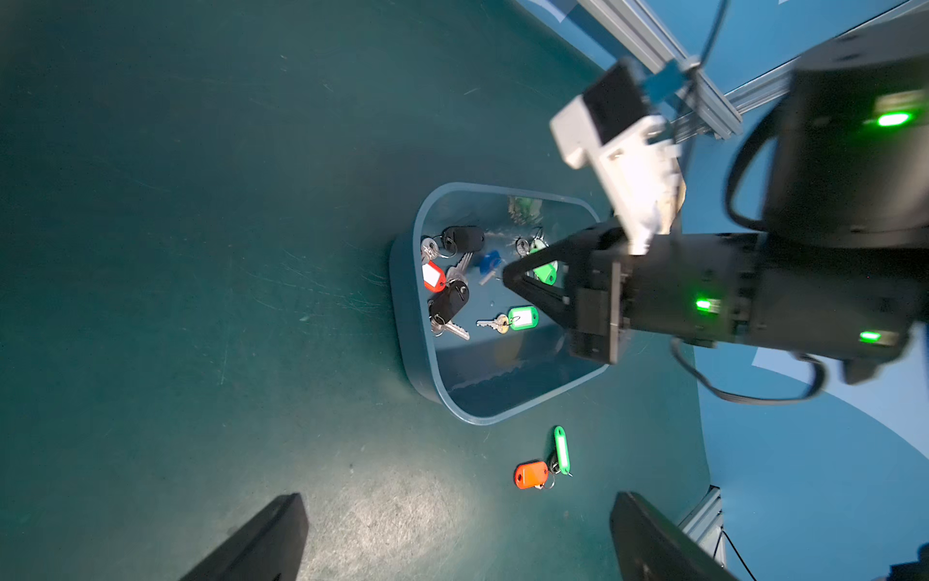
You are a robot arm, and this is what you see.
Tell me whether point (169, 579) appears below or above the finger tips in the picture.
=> below
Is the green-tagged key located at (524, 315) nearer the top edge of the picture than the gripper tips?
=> yes
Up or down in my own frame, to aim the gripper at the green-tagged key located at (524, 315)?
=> down
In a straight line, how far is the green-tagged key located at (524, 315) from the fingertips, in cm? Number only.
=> 26
